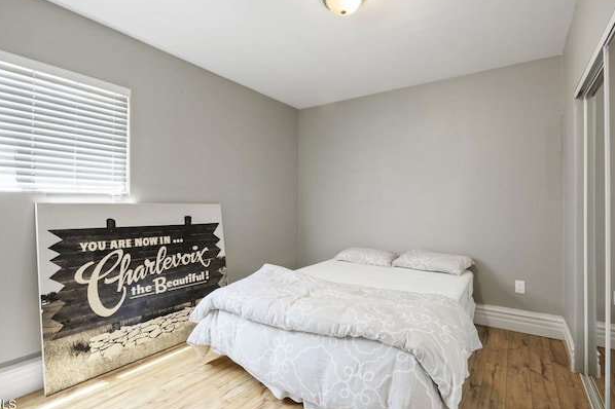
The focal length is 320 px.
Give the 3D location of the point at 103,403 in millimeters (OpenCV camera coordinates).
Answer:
(-1201, 1170, 1835)

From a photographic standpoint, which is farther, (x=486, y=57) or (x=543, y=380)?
(x=486, y=57)

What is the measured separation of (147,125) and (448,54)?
267 centimetres

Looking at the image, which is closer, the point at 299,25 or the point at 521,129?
the point at 299,25

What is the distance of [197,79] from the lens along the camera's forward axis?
303 cm

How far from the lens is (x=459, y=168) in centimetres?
328

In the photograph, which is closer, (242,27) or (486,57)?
(242,27)

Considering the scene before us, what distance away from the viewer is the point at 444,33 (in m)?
2.48

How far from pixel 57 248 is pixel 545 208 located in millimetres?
3864

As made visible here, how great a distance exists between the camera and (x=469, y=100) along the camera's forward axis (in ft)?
10.6

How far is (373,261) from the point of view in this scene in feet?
11.0

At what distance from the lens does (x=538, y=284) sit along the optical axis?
2.92m

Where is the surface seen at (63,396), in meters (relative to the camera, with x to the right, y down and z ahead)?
(-1.50, 1.17, 1.91)

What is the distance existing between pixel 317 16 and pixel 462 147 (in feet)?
6.44

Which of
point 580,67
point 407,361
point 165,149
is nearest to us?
point 407,361

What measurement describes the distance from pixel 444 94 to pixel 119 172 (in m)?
3.18

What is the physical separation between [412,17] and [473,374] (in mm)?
2534

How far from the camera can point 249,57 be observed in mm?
2862

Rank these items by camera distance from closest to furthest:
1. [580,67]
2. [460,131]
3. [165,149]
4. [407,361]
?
1. [407,361]
2. [580,67]
3. [165,149]
4. [460,131]

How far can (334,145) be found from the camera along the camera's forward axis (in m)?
4.08

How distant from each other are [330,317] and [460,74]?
284cm

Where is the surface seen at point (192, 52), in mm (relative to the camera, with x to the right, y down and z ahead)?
(-1013, -1338, 2780)

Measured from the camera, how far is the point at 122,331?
7.46 ft
